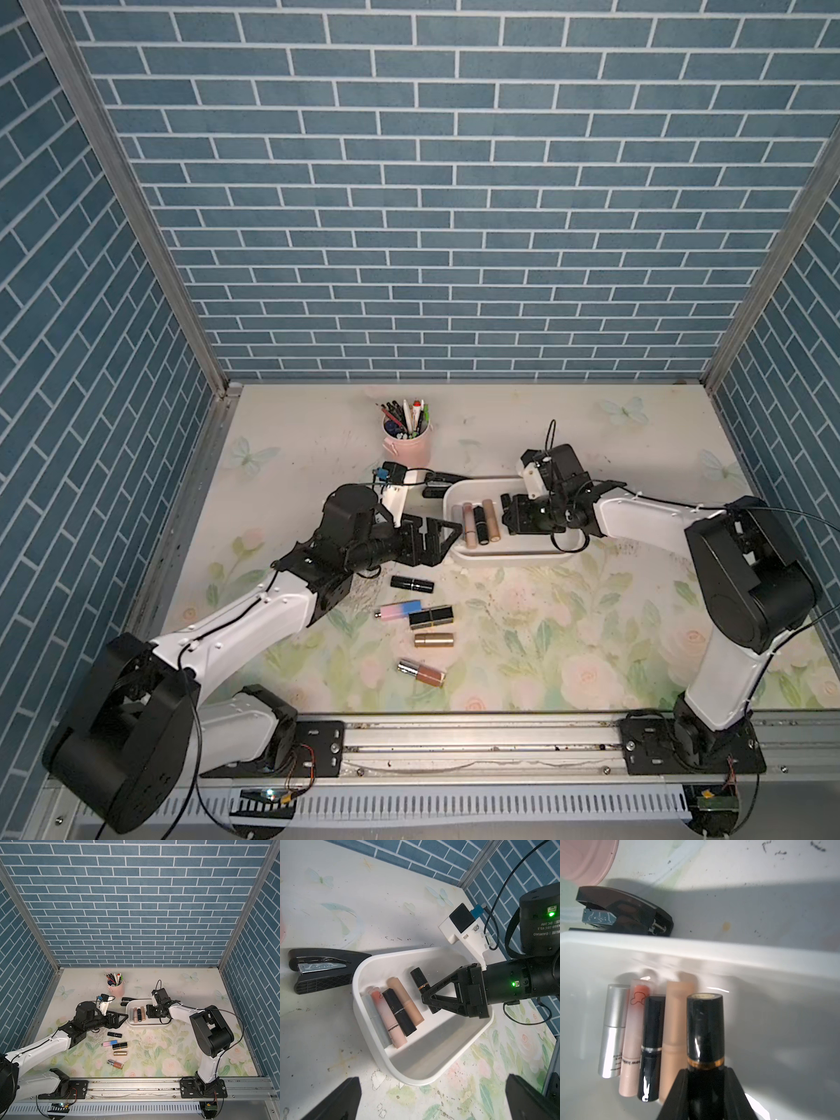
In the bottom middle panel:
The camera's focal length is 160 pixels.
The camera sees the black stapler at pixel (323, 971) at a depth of 19.9 centimetres.
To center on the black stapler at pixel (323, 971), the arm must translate left.
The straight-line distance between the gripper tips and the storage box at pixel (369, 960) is 15.2 centimetres.
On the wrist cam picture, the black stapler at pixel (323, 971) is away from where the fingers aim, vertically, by 1.8 centimetres up.
